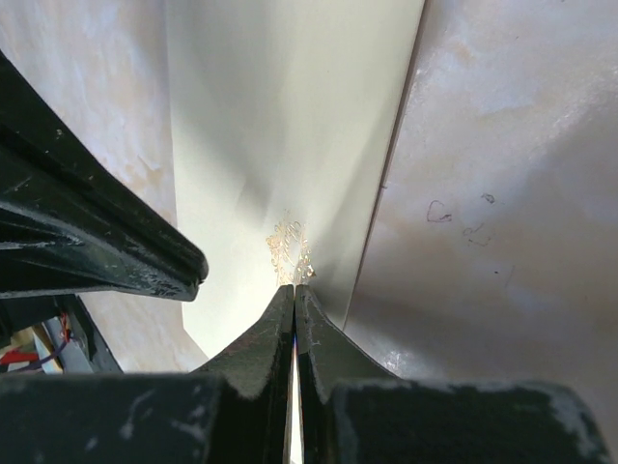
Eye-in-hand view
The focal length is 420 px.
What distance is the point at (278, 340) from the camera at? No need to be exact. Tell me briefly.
Estimated at 9 centimeters.
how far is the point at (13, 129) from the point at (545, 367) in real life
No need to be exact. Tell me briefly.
Somewhere around 14 centimeters.
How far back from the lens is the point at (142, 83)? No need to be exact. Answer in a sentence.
I'd say 20 centimeters.
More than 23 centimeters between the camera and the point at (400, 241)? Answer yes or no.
no
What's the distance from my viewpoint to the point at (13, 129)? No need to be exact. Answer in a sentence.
It's 10 centimeters away.
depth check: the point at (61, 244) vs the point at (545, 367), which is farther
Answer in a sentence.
The point at (61, 244) is deeper.
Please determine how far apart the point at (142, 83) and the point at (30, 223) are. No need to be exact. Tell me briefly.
About 11 centimeters, straight-line.
